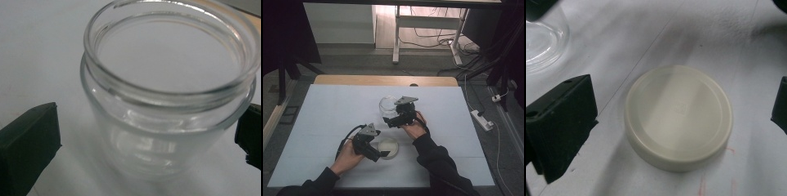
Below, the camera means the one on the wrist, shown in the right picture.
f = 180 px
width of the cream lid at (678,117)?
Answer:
~7.8 centimetres
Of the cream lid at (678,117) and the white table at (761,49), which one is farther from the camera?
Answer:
the white table
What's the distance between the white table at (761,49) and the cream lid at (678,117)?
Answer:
~14.9 centimetres
